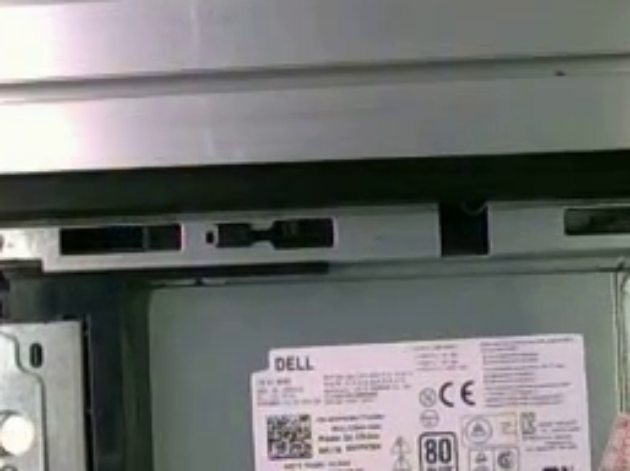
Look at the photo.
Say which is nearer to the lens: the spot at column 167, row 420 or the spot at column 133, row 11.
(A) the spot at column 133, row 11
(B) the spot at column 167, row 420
(B)
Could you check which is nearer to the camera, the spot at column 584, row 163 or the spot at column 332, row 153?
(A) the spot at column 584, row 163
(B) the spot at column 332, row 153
(A)
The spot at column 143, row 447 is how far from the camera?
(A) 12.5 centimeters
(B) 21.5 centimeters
(B)
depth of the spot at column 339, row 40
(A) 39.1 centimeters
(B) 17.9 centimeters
(A)
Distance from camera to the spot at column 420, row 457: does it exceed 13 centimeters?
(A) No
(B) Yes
(B)
